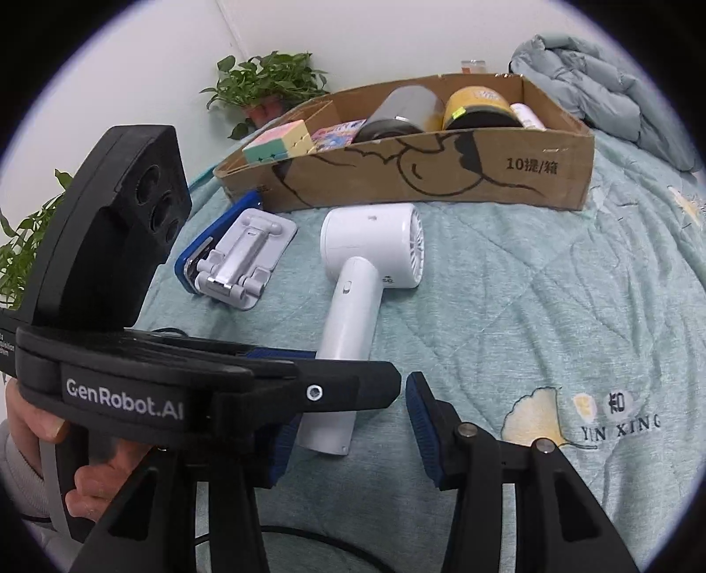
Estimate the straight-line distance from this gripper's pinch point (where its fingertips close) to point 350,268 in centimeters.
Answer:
6.6

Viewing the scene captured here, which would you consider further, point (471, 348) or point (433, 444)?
point (471, 348)

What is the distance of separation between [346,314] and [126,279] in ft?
0.39

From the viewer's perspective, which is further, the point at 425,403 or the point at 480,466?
the point at 425,403

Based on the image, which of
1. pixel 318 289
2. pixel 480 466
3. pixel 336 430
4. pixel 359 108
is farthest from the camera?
pixel 359 108

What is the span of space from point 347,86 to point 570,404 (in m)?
1.20

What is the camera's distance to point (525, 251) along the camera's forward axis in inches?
6.80

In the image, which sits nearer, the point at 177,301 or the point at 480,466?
the point at 480,466

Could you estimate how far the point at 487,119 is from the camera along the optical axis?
0.16m

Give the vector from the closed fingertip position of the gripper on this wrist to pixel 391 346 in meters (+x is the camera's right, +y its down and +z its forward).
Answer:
(0.021, -0.011, 0.034)

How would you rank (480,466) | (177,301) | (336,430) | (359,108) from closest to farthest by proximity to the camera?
1. (480,466)
2. (336,430)
3. (177,301)
4. (359,108)

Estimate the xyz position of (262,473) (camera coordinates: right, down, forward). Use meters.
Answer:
(-0.027, 0.050, 0.065)

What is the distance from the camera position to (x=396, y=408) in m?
0.14

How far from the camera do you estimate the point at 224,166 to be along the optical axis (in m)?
0.34

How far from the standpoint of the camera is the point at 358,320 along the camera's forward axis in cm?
14.8

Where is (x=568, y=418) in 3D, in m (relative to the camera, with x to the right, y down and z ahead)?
(0.109, 0.058, 0.097)

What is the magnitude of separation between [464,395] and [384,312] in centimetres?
7.8

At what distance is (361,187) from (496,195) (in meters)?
0.14

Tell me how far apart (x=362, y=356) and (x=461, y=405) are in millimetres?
60

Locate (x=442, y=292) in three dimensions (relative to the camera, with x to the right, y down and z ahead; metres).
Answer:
(0.059, -0.009, 0.177)

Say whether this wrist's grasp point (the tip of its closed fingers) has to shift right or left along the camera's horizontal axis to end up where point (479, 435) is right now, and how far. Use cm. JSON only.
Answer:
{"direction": "right", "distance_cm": 3.9}

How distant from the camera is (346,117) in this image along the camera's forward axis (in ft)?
1.69

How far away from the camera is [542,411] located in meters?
0.11

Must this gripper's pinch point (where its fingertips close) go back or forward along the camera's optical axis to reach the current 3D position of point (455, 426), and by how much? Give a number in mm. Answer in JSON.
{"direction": "back", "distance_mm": 48}

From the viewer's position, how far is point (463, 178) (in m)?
0.21

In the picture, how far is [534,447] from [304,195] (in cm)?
30.8

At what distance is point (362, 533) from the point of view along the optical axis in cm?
9.8
